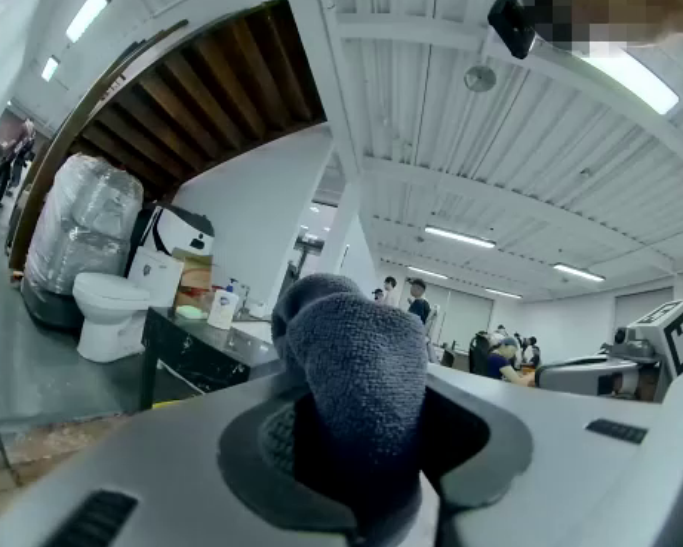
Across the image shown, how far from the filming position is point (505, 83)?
40.98 inches

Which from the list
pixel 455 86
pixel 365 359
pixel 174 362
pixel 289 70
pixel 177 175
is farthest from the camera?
pixel 177 175

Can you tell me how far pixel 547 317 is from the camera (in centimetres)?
415.2

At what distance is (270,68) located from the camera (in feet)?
4.69

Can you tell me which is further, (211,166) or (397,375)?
(211,166)

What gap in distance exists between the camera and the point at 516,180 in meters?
1.95

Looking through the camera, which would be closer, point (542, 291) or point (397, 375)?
point (397, 375)

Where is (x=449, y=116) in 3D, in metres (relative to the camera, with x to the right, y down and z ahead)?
(0.932, -1.390, 1.566)

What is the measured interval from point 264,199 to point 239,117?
84.3 centimetres

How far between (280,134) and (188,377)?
222.9 centimetres

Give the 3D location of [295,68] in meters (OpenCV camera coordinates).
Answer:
(-0.427, -1.669, 1.431)

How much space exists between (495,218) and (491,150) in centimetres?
144.9

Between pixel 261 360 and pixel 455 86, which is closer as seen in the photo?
pixel 261 360

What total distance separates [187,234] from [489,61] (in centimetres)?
261.5

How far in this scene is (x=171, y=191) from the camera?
2270mm

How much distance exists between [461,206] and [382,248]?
2698mm

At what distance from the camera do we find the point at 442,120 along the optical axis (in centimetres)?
165.1

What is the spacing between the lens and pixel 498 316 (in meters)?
5.08

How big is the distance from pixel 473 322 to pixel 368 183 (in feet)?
14.82

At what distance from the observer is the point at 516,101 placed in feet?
3.71

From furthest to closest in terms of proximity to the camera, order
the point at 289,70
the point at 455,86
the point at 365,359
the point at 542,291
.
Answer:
the point at 542,291, the point at 289,70, the point at 455,86, the point at 365,359

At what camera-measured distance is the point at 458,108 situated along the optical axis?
1456mm

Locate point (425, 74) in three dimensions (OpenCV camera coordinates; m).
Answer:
(0.612, -1.521, 1.266)
